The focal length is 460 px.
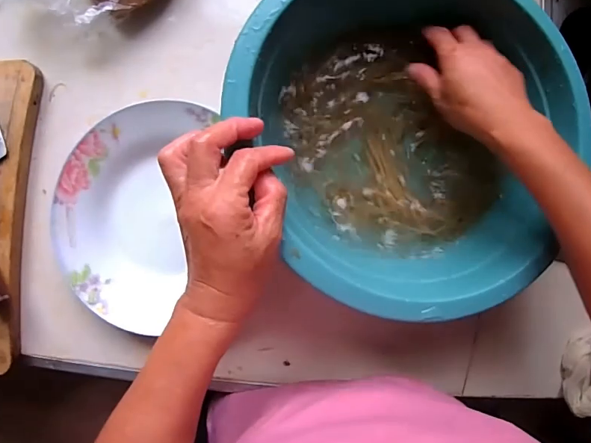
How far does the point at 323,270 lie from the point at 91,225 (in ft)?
0.743

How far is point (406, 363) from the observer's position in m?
0.467

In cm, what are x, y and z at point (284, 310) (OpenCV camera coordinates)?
(-1.0, 8.5, 43.6)

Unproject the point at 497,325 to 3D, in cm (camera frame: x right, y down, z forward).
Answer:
(22.1, 10.9, 46.1)

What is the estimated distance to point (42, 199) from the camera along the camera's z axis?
1.349 ft

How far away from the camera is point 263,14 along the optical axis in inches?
11.88

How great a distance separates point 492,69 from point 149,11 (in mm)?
320

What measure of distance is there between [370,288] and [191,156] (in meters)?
0.151

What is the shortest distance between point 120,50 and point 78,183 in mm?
137

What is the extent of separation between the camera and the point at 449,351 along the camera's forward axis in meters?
0.462

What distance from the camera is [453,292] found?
33.1cm

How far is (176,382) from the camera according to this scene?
279 mm

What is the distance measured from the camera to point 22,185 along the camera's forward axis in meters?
0.400

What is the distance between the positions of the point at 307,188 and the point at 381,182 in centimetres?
6.7

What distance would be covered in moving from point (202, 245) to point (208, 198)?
28mm

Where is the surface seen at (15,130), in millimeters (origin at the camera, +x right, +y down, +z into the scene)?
(-267, -97, 379)

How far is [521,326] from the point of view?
1.516ft

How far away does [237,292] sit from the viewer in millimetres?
285
